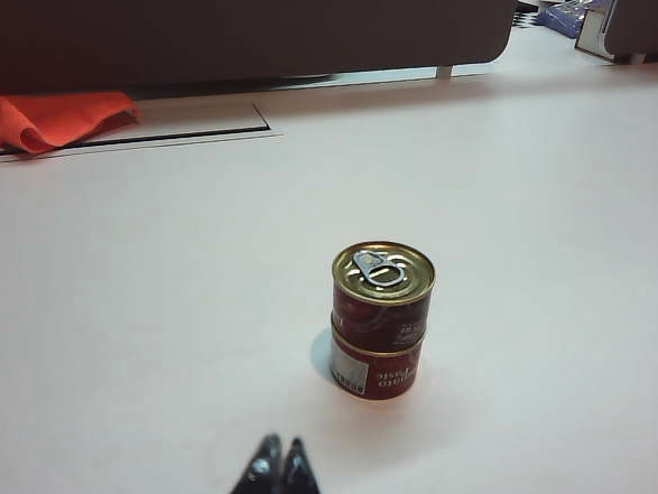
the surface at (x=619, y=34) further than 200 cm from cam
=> no
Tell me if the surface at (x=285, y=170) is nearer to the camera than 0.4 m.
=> no
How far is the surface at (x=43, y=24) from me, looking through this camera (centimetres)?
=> around 58.2 cm
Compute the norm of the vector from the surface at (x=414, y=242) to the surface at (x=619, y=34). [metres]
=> around 0.725 m
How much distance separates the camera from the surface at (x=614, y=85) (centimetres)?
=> around 81.1 cm
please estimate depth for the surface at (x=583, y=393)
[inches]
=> around 11.7 in
